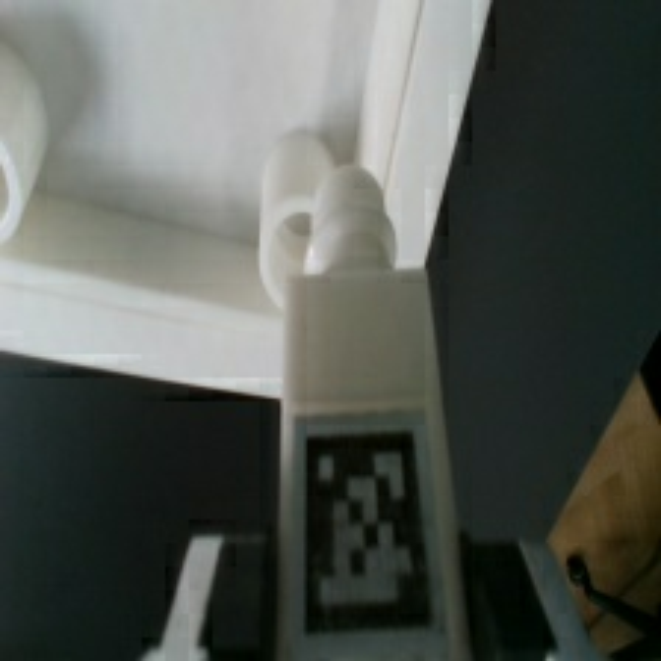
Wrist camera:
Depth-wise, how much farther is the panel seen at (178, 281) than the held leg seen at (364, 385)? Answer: It's 10 centimetres farther away.
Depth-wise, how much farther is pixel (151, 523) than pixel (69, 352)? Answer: It's 10 centimetres farther away.
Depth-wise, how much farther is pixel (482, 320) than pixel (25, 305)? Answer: It's 5 centimetres farther away.
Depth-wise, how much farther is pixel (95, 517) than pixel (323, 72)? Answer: It's 10 centimetres farther away.
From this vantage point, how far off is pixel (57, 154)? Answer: Around 18 centimetres.
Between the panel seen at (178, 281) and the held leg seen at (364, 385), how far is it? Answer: 12 centimetres
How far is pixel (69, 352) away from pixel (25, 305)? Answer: It comes to 2 centimetres.
